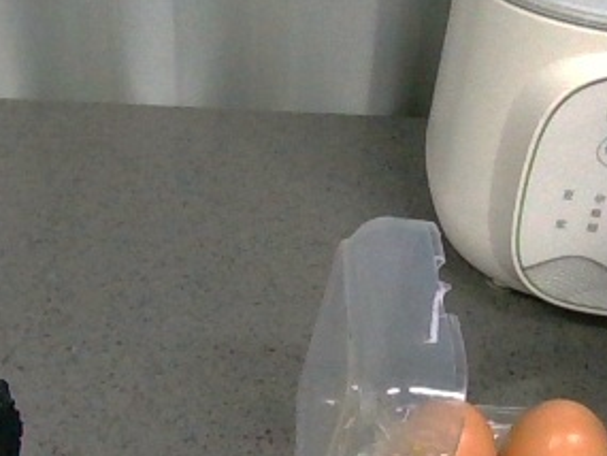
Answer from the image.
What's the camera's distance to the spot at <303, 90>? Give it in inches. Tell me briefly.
Looks like 27.1 inches.
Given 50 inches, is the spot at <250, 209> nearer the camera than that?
Yes
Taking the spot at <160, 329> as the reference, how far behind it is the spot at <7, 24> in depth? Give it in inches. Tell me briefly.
Close to 8.2 inches.
